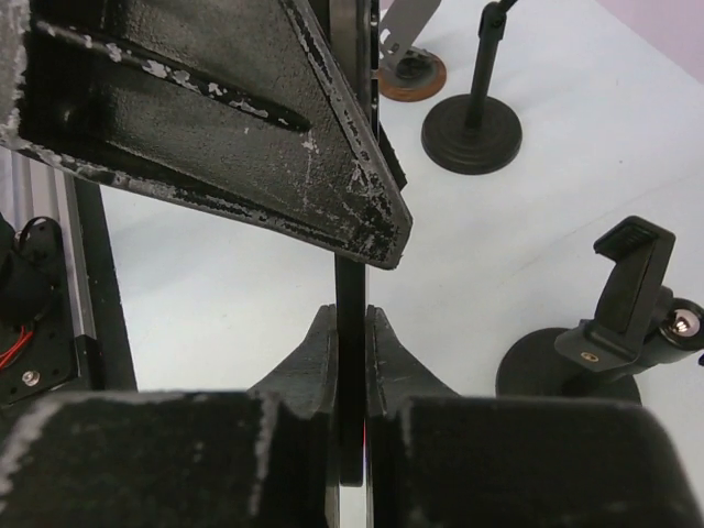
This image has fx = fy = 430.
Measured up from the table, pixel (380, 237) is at 301 mm.
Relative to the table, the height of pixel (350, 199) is 309 mm.
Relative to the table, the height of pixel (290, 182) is 313 mm.
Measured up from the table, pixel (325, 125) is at 321 mm.
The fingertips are 244 mm off the table.
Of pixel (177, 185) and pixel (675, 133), pixel (177, 185) is higher.
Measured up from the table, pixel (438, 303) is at 0 mm.
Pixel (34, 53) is 341 mm above the table.
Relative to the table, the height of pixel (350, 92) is 324 mm.
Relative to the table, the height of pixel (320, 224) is 305 mm.
